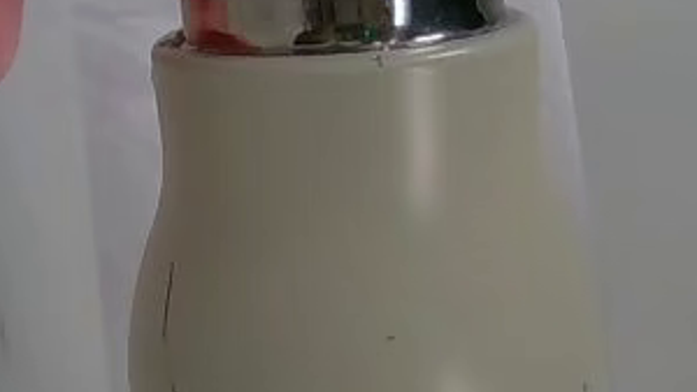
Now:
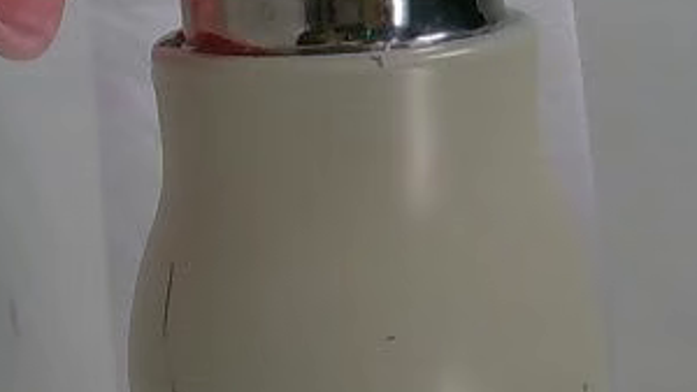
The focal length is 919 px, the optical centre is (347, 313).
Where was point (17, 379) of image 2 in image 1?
out of view
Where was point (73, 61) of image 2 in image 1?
[59, 74]
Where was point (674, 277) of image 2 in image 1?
[668, 273]
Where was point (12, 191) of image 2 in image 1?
out of view
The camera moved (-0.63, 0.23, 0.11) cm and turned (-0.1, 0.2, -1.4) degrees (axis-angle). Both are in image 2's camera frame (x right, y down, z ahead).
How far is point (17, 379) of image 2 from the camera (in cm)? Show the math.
In image 1: out of view, so can't triangulate
Depth by eye: about 34.5 cm
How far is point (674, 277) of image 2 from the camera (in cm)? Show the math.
In image 1: (668, 273)
Lens distortion: small
Corrected for the turn = (668, 273) rotated by (0.1, -0.2, 1.4) degrees = (665, 279)
Shift in x = 665 - 674 = -9 px, too small to triangulate
Depth by eye: about 70.7 cm
